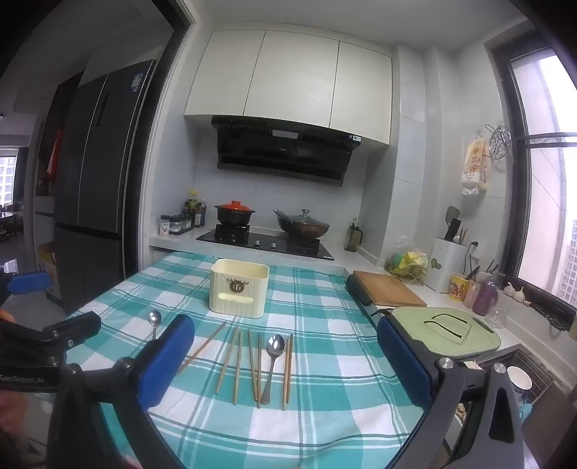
Input: How wide does the cream utensil box at (239, 284) measure in meters? Just the number.
Output: 0.152
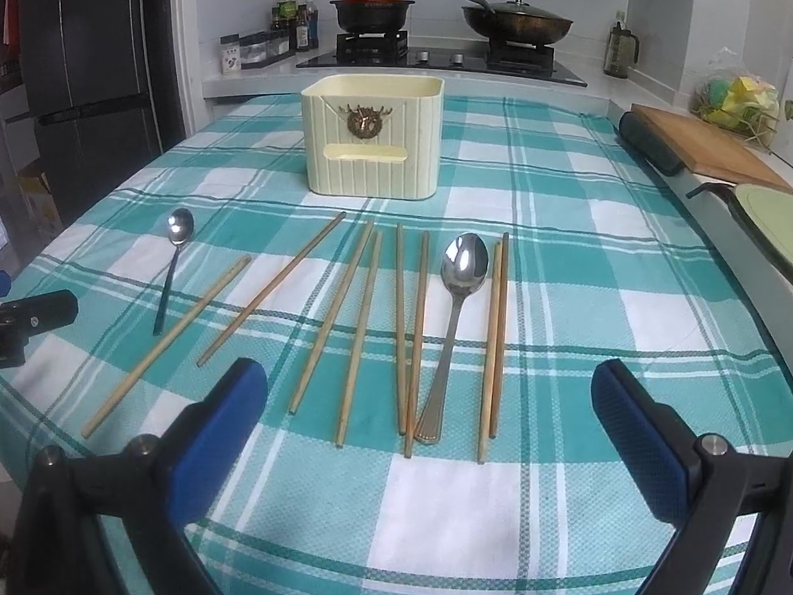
Input: How wide does the cream utensil holder at (371, 131) measure in meters? Just the number.
Output: 0.154
